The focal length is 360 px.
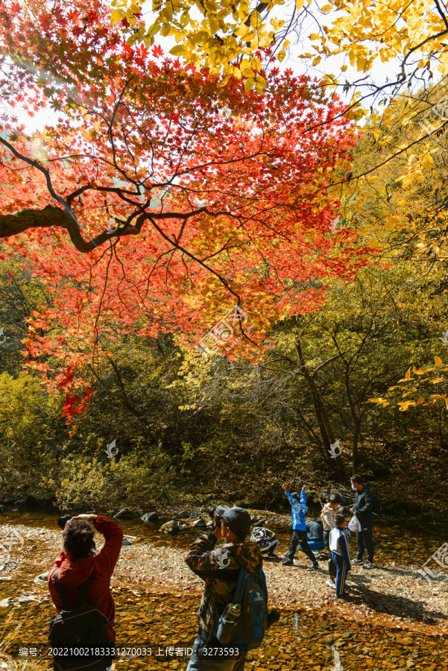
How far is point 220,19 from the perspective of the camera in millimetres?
2090

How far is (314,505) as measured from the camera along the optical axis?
10.3 meters

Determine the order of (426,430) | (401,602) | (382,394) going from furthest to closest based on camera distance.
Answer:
(426,430), (382,394), (401,602)

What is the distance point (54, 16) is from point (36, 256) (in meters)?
4.91

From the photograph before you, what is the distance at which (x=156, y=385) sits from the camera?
13.9 m

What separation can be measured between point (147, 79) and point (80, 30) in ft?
3.35

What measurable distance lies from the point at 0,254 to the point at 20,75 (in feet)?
11.0

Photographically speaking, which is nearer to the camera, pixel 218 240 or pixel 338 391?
pixel 218 240

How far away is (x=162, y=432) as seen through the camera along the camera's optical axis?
44.5ft

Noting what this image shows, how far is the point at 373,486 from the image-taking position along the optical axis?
36.7ft

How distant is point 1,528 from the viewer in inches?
329

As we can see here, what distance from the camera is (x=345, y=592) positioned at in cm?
504

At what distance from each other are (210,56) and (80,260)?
6.52 metres

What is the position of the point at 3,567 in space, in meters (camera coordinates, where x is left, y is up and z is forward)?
(3.56, -3.75, 5.81)

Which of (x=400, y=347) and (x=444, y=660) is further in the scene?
(x=400, y=347)

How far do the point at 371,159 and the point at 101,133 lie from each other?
45.7 ft

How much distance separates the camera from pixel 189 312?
8.96 m

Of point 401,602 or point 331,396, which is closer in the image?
point 401,602

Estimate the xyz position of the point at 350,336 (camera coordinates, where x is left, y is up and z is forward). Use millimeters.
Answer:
(-3282, -29, 9320)

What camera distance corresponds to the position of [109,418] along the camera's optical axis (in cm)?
1388

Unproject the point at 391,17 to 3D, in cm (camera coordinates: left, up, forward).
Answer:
(-118, 224, 254)

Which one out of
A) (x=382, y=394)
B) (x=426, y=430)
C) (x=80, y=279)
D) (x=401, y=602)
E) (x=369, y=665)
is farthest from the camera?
(x=426, y=430)

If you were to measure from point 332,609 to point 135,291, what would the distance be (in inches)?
319
